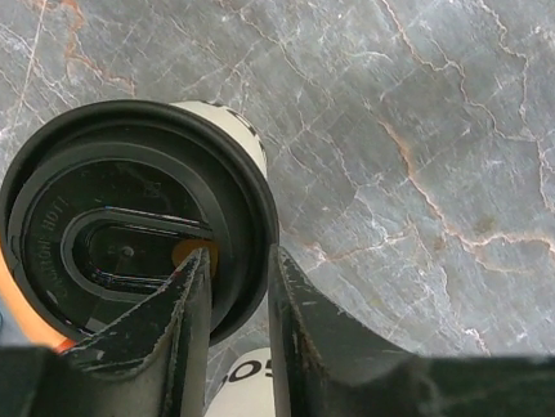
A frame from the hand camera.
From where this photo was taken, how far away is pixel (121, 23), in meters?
0.247 m.
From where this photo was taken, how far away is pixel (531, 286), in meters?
0.270 m from the camera.
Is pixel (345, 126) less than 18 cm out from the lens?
nope
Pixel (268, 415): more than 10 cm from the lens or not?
yep
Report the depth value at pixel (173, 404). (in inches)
Looks like 3.4 in.
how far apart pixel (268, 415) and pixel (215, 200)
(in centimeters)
They're about 13.7 cm apart.
